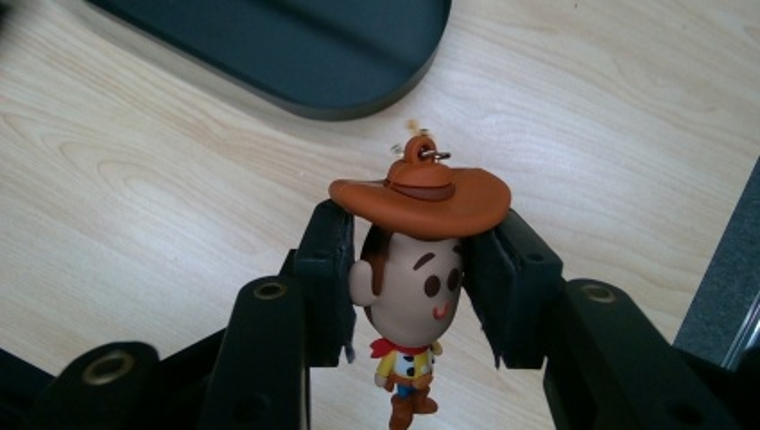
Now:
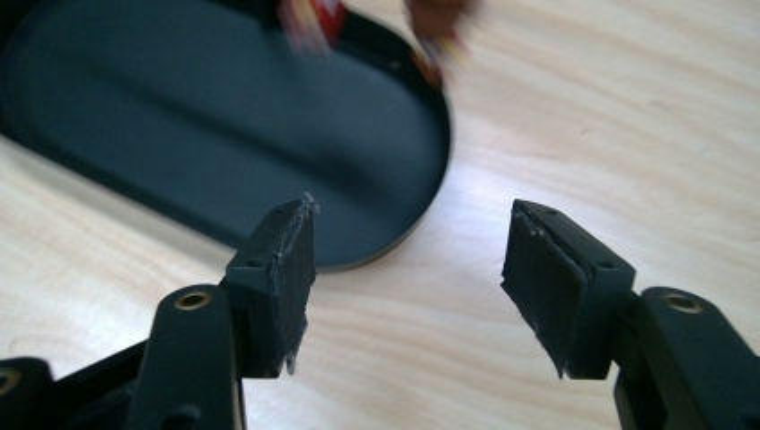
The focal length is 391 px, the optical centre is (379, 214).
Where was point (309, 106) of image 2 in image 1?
out of view
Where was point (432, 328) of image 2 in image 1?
hidden
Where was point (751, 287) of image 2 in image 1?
[694, 149]
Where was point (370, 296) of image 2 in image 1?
[374, 140]
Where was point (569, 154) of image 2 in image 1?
[558, 27]
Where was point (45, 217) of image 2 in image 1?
[109, 66]
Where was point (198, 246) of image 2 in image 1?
[235, 94]
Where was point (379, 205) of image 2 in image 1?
[385, 65]
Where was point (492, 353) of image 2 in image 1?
hidden
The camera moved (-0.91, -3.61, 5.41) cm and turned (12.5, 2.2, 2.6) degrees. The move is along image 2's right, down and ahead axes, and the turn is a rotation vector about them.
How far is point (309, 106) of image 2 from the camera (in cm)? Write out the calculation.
In image 1: out of view, so can't triangulate
Depth by eye ≈ 24.3 cm
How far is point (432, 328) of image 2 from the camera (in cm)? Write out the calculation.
In image 1: hidden, so can't triangulate
Depth by eye ≈ 21.0 cm
